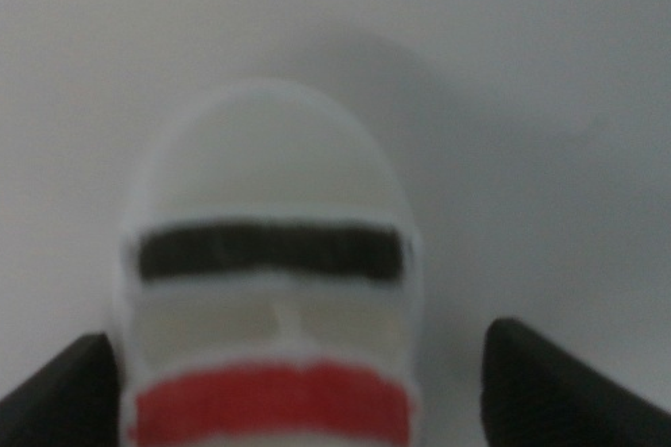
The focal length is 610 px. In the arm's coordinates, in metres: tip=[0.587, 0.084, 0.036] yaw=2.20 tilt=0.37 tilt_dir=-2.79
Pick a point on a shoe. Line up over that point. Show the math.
Shoe: pixel (269, 318)
Where the gripper would land: (304, 377)
Gap right in the image ≈ -0.008 m
Gap up in the image ≈ 0.016 m
Image right, in the arm's axes = (cos(yaw), sin(yaw)) = (cos(2.20), sin(2.20)) = (-0.589, 0.808)
Image up, in the arm's axes = (-sin(yaw), cos(yaw)) = (-0.808, -0.589)
Move = gap right · image right + gap up · image up = -0.008 · (-0.589, 0.808) + 0.016 · (-0.808, -0.589) = (-0.008, -0.016) m
Target = tip + move = (0.587, 0.084) + (-0.008, -0.016) = (0.579, 0.068) m
Distance to move = √((-0.008)² + (-0.016)²) = 0.018 m
Lined up to begin with (within 0.02 m)? 0.018 < 0.02, so yes
